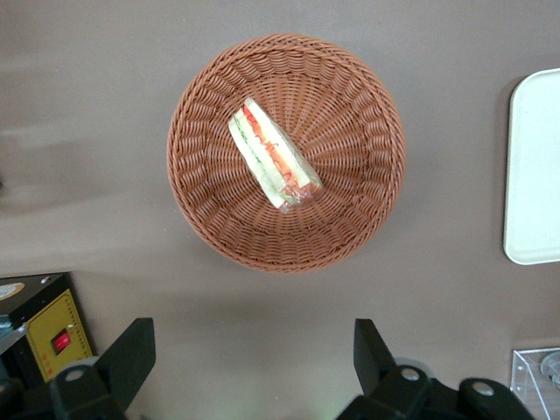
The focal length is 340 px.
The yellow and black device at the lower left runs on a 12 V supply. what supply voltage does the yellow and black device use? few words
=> 12 V
Would you say the tray located at <535, 169> lies more than 1000 millimetres from where the camera is?
=> no
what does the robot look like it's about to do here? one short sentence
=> It looks set to pick the wrapped sandwich out of the wicker basket.
Distance from the spot at pixel <368, 190> to the tray located at <535, 169>?
=> 233 millimetres
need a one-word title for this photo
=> Sandwich
Guess how far the basket located at <346, 149> is from the lens.
=> 445 millimetres
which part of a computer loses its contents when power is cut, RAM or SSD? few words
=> The RAM
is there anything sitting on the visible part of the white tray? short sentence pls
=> No, the visible part of the white tray is empty.
Camera-to-spot at pixel <83, 332> range?
=> 552 millimetres
